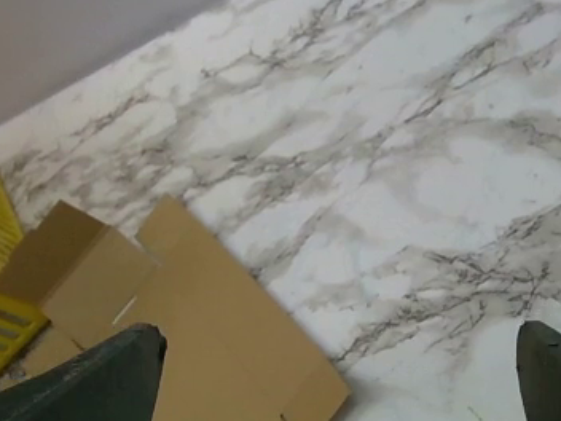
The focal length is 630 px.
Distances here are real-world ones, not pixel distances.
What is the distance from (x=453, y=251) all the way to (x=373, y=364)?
8.6 cm

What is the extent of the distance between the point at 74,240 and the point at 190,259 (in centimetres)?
9.2

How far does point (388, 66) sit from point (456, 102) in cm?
7.3

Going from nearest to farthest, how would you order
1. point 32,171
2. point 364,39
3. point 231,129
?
point 364,39 < point 231,129 < point 32,171

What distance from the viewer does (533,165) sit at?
1.242ft

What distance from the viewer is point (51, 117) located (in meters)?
0.702

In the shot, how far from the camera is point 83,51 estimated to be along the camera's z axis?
68.8 centimetres

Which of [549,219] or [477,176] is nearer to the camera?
[549,219]

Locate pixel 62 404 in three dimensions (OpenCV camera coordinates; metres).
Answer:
(-0.035, 0.032, 0.104)

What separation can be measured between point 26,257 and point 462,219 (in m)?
0.324

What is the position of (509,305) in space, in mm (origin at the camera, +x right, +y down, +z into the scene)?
(132, 55, 347)

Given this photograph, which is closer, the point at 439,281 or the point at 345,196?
the point at 439,281

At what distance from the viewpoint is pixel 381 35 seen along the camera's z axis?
499mm

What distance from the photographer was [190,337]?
0.464m

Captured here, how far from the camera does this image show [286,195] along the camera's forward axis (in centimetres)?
47.7

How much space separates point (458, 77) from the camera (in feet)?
1.444

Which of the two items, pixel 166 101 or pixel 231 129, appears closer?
pixel 231 129

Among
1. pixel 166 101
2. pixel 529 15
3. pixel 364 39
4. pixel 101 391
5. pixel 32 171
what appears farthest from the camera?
pixel 32 171

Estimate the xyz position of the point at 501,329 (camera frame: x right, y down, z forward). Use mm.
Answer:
(126, 68, 344)

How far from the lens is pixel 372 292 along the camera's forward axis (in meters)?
0.401

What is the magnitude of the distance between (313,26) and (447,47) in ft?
0.440

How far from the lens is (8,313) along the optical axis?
51.7 cm

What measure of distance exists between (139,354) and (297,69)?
425 millimetres
